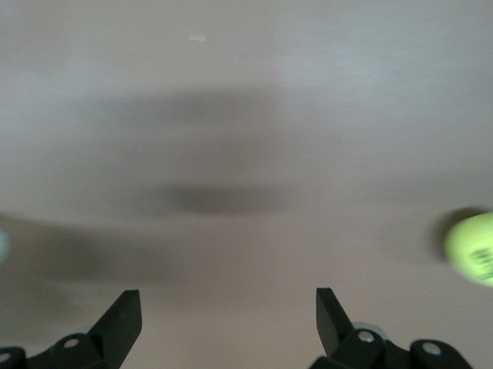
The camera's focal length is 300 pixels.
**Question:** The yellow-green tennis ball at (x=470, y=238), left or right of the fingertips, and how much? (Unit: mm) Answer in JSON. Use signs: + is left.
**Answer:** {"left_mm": -220}

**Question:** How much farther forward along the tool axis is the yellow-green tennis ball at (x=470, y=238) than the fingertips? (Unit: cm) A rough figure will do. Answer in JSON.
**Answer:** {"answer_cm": 11}

